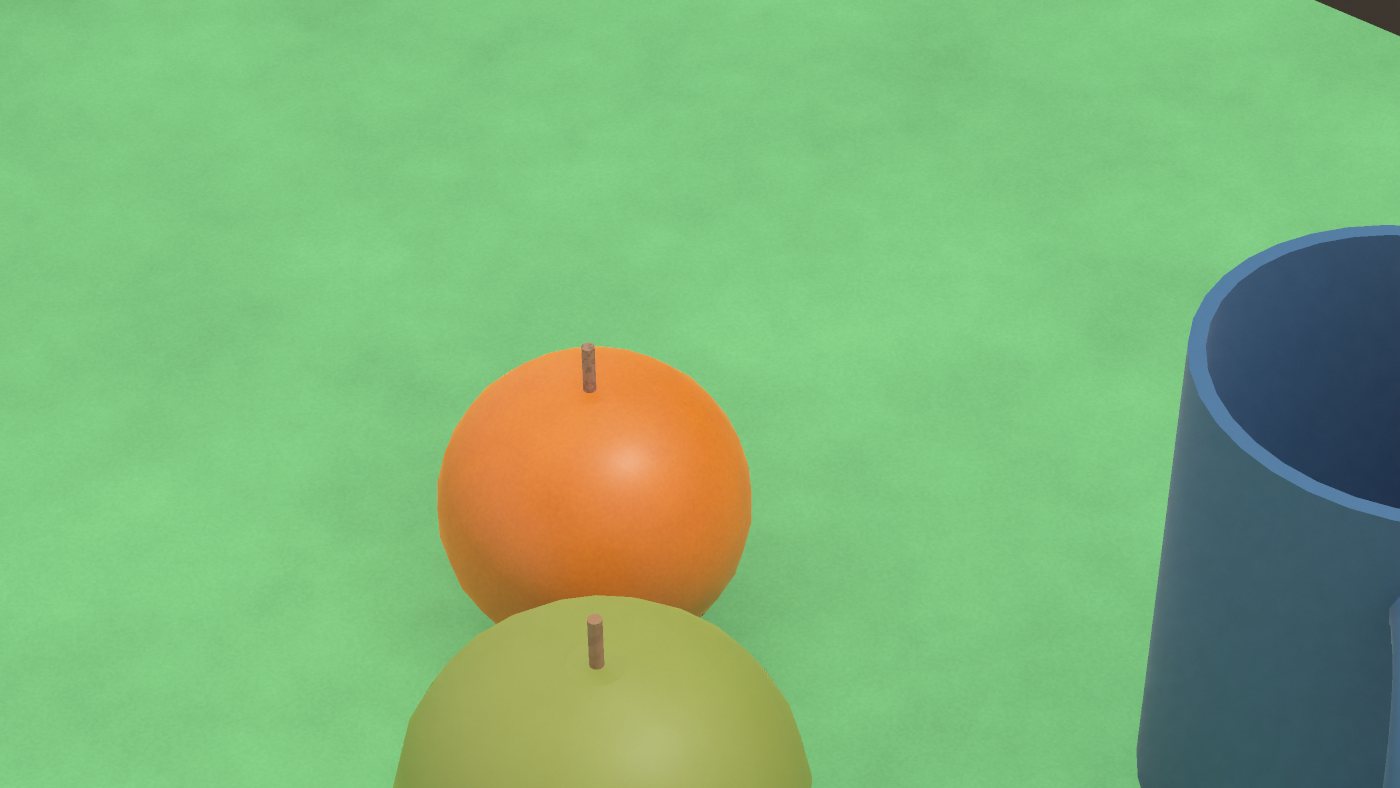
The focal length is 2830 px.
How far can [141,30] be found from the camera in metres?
0.739

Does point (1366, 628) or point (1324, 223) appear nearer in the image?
point (1366, 628)

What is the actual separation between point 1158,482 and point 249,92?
259 mm

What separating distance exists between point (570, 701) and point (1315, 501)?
12.3 centimetres

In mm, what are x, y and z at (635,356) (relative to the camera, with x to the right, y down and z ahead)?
(-12, -7, 547)

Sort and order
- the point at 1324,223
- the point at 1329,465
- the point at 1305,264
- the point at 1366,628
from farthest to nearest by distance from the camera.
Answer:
the point at 1324,223, the point at 1329,465, the point at 1305,264, the point at 1366,628

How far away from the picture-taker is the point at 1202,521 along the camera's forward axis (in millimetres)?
473

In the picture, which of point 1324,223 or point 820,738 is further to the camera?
point 1324,223

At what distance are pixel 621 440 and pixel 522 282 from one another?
0.135 m

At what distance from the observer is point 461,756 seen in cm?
45.9

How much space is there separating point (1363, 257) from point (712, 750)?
0.148m

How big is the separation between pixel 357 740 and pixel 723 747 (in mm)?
108

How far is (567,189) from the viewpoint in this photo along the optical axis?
2.235 ft

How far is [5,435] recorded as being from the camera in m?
0.612

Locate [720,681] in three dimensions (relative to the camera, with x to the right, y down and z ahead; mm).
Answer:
(3, 47, 467)

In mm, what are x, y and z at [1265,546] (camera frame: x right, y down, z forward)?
(92, 25, 459)

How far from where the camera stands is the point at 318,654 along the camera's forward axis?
22.01 inches

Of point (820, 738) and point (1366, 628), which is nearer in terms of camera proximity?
point (1366, 628)

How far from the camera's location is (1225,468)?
46.0 cm

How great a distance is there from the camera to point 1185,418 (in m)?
0.475

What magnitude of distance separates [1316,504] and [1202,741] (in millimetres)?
66

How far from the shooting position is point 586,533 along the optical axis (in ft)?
1.710

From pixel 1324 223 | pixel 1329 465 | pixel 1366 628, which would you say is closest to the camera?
pixel 1366 628
